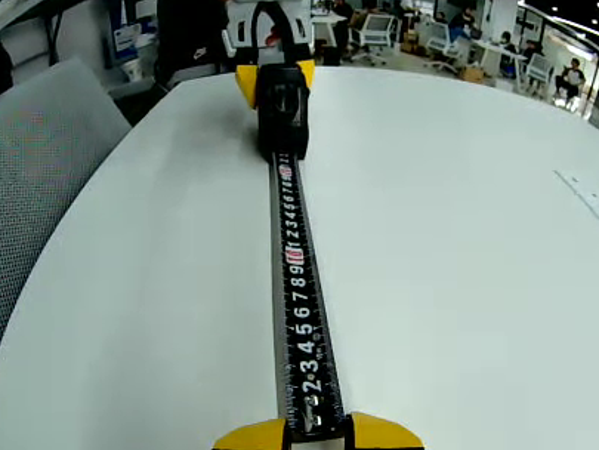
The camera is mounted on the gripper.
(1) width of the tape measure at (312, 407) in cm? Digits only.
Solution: 2.4
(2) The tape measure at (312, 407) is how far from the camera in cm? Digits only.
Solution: 11.7
